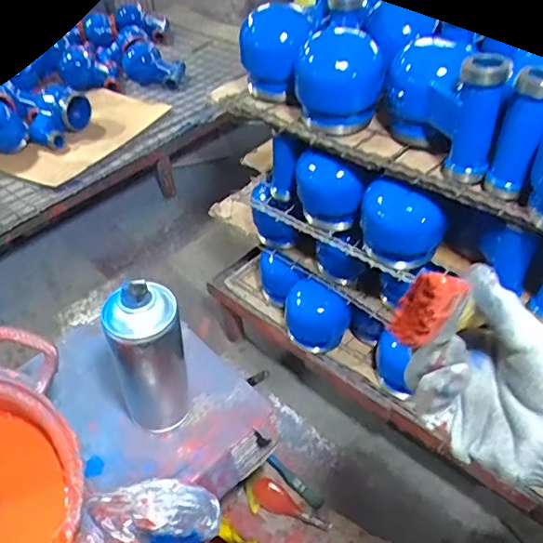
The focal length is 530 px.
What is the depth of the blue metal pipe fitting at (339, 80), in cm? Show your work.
Edges: (339, 26), (339, 135)
Real span ~ 12.5 cm
Apparent span = 135 - 26 = 109 px
Distance from the camera = focal length * real span / apparent span = 530 * 12.5 / 109 = 60.8 cm
